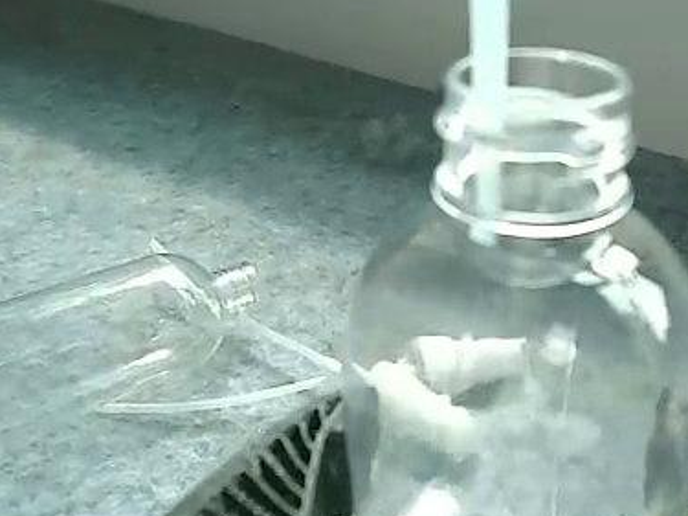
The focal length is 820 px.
- Please determine how far apart point 327,177 and point 33,151 are. Give it in cm.
- ~14.6 centimeters
- Depth of point 10,294 from the viewer? Give it in cm.
- ~33.7 centimeters
- What is the direct line distance between point 10,294 and point 320,89? Give it in cm.
- ~23.0 centimeters
